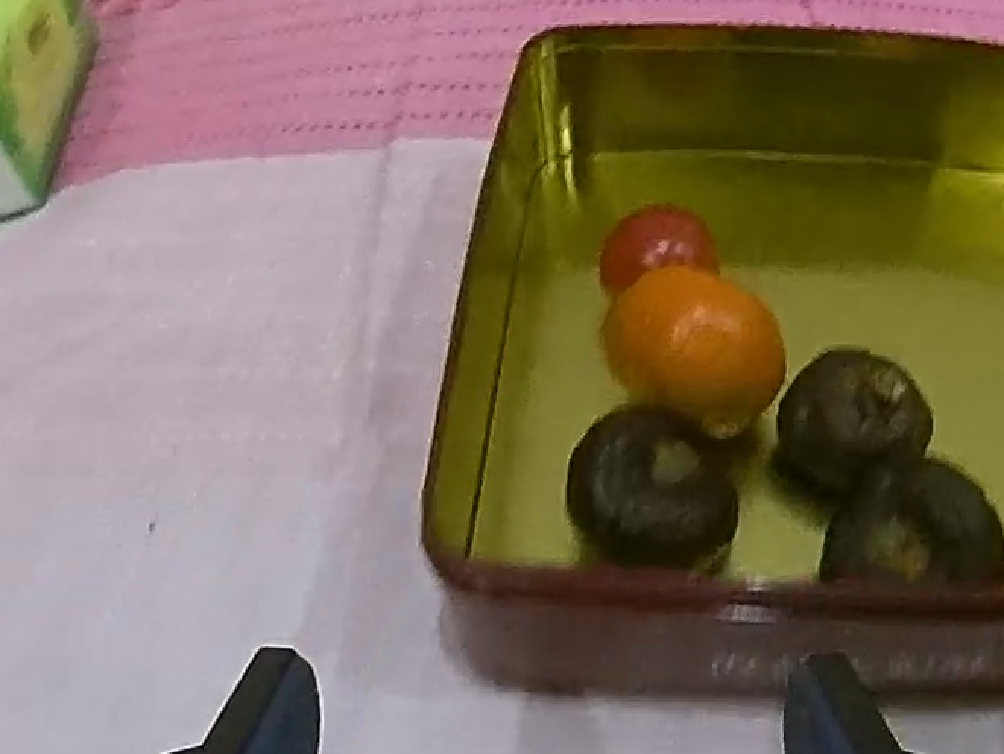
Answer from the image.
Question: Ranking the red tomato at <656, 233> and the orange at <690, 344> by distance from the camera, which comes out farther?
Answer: the red tomato

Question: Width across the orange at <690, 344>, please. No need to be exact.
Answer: 4 cm

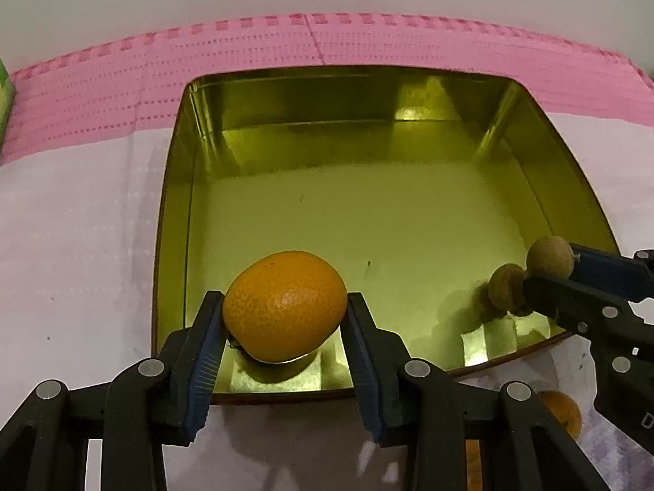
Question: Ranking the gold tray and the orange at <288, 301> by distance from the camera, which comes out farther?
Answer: the gold tray

